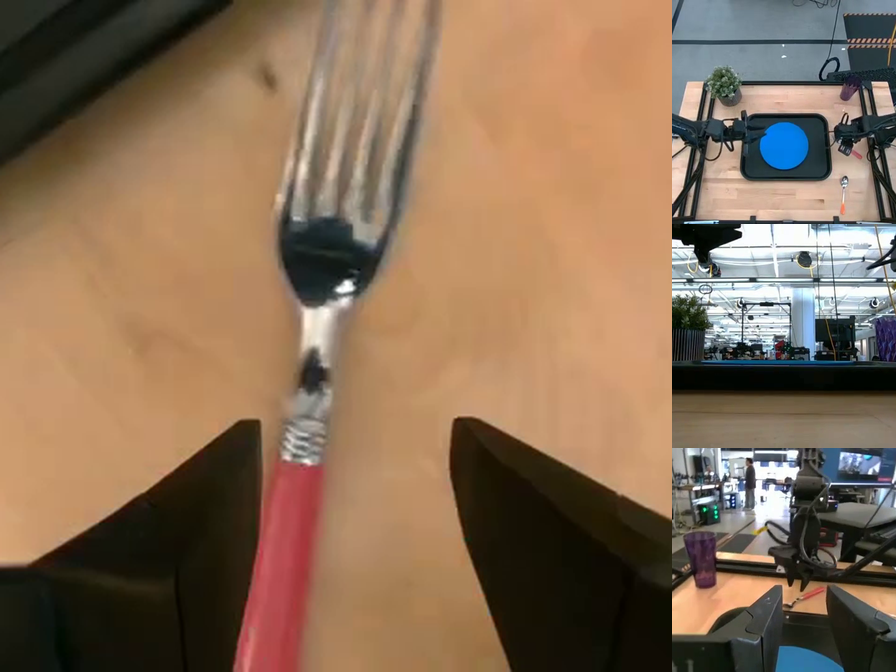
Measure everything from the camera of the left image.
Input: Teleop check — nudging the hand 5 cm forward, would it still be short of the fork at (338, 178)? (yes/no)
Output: no
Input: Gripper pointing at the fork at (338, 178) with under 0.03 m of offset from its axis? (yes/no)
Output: no
